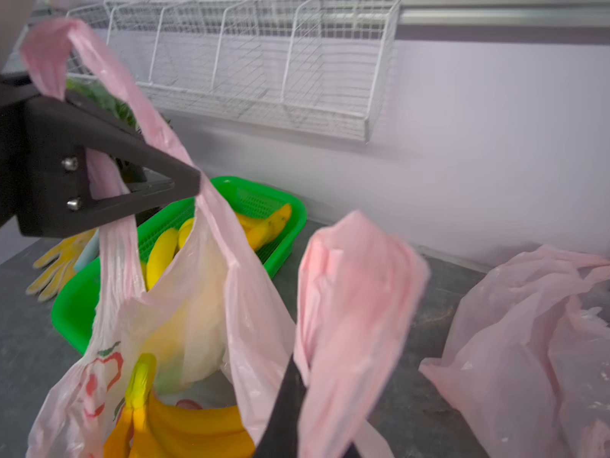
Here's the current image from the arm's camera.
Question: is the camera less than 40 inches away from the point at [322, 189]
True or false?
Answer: True

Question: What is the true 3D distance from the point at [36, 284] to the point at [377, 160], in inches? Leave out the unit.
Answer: 27

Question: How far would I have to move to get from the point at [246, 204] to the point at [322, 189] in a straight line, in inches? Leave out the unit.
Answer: 7

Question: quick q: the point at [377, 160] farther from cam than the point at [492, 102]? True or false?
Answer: True

